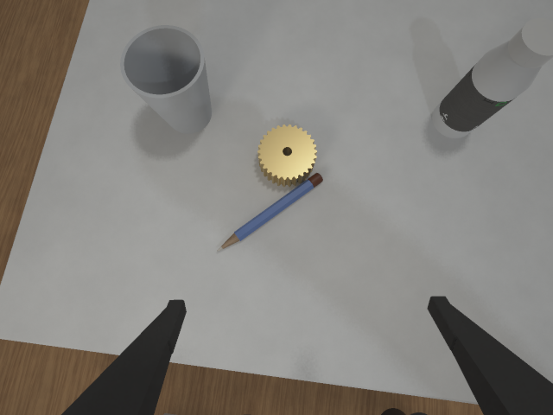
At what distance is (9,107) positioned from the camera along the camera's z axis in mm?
1083

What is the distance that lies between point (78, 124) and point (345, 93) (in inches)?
10.94

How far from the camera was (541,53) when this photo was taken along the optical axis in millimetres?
212

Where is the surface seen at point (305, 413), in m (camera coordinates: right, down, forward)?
(0.080, 0.571, 0.875)

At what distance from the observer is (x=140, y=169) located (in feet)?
1.027

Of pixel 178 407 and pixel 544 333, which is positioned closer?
pixel 544 333

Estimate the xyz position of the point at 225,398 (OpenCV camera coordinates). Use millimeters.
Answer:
(-141, 533, 883)

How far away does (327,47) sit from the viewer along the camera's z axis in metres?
0.345

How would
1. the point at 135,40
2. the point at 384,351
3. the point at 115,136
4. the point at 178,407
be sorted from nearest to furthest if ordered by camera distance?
the point at 135,40
the point at 384,351
the point at 115,136
the point at 178,407

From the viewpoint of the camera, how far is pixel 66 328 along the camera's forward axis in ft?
0.917

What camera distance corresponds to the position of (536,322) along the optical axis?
282mm

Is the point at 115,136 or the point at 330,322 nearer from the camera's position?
the point at 330,322

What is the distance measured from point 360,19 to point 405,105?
114 millimetres

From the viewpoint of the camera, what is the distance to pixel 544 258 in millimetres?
294

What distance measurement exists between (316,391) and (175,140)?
84.2 centimetres

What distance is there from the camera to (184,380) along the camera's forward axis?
2.929ft

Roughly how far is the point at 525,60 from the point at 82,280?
15.59 inches
